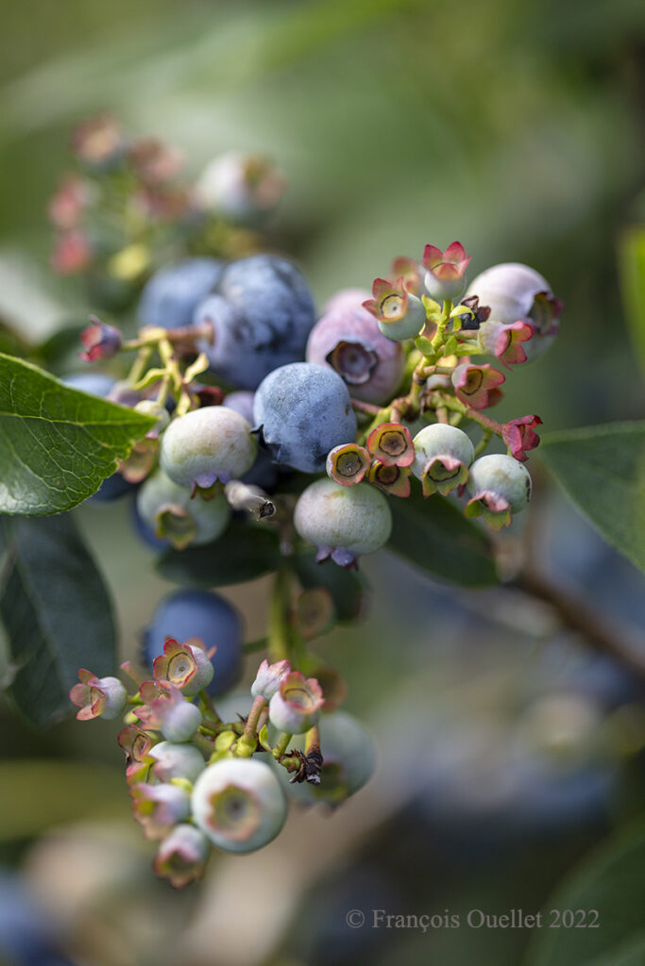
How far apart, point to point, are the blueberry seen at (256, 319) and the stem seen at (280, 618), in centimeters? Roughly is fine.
4 cm
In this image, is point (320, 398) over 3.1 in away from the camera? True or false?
True
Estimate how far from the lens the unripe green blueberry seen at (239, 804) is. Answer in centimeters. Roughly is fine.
14 cm
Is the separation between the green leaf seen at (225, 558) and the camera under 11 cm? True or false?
False
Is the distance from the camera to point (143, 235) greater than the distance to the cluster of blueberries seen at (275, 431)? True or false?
True
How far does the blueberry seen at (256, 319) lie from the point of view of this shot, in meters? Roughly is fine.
0.17 m
